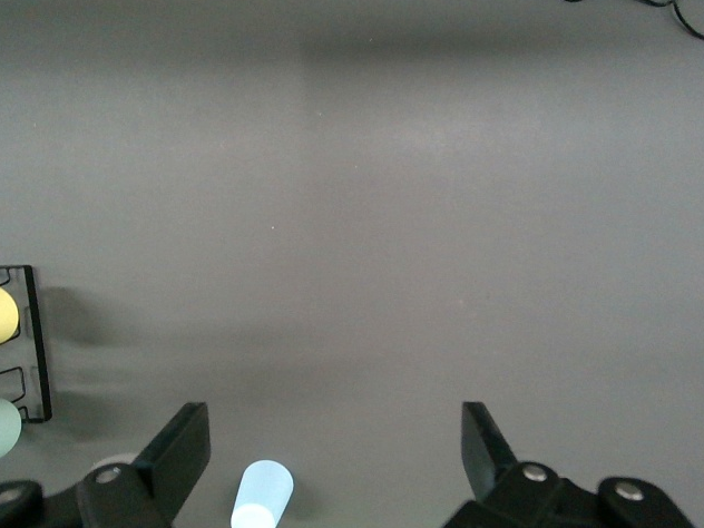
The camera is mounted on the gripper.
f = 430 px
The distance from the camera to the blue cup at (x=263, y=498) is 55.7 cm.
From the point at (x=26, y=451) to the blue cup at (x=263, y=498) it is 37.4 cm.
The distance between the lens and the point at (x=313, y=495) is 63.3 cm.
